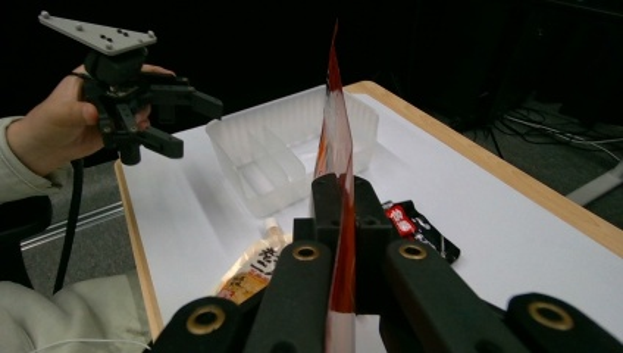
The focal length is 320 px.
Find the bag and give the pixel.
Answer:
[334, 133]

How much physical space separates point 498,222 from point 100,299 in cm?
56.1

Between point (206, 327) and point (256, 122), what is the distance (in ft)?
1.552

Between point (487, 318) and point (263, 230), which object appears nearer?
point (487, 318)

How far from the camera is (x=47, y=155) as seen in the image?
35.5 cm

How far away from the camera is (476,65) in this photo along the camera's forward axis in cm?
155.3

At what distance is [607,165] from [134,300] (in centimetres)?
205.6

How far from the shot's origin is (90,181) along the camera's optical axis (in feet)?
4.967

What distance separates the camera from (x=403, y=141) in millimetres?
577

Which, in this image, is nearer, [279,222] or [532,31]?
[279,222]

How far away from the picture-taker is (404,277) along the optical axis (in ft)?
0.201

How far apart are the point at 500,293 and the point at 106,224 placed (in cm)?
144.0

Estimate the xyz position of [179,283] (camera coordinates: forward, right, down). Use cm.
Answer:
(37.8, -15.6, 12.7)

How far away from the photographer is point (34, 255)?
3.985ft

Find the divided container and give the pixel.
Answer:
[294,147]

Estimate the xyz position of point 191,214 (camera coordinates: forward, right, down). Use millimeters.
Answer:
(458, -171, 54)

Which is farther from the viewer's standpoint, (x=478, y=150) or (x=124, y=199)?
(x=478, y=150)

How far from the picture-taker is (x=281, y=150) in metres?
0.477

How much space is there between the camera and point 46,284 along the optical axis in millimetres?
1128
